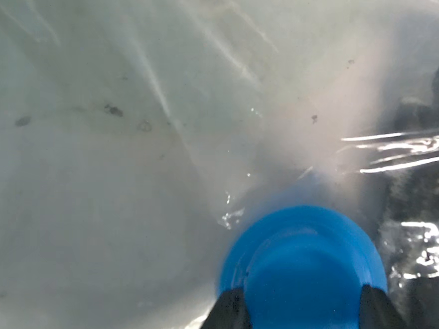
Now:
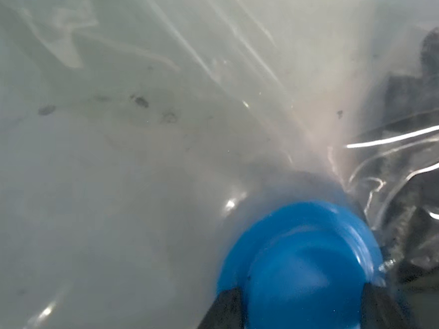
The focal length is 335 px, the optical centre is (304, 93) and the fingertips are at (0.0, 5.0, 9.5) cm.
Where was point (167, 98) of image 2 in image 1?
[140, 108]
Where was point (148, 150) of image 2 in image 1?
[128, 157]
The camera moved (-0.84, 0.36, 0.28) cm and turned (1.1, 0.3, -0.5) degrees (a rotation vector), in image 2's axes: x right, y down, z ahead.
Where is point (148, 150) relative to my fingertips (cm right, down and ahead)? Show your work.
Match in image 1: (128, 157)
Lens distortion: small
Corrected for the turn = (128, 157) rotated by (-1.1, -0.3, 0.5) degrees = (124, 162)
Disparity in x = 124 - 148 = -24 px
Pixels from centre = 124 - 304 = -180 px
Depth = (focal length · move right - pixels from centre · move ahead) / disparity = (335 · (-0.84) - (-180) · 0.28) / (-24) = (-281.4 - (-50.4)) / (-24) = -231 / (-24) = 9.6 cm
Right of the camera = (x - centre x) · depth / focal length = (148 - 304) · 9.6 / 335 = -4.5 cm
Down from the camera = (y - centre y) · depth / focal length = (150 - 93) · 9.6 / 335 = 1.6 cm
From the fingertips = (right, down, depth) - fingertips = (-4.5, 1.6, 9.6) - (0.0, 5.0, 9.5) = (-4.5, -3.4, 0.1) cm
Would closing now pinch that exact spot? no
